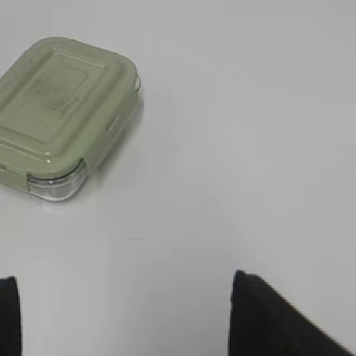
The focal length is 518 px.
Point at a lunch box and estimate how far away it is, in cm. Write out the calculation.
Pixel: (51, 114)
Opposite edges: (1, 76), (107, 155)
Apparent size = sqrt((107 - 1)^2 + (155 - 76)^2) = 132 px
Real size: about 11.0 cm
Depth = focal length * real size / apparent size = 518 * 11.0 / 132 = 43.2 cm
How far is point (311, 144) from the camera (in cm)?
45.2
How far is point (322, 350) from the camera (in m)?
0.09
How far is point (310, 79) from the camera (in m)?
0.50
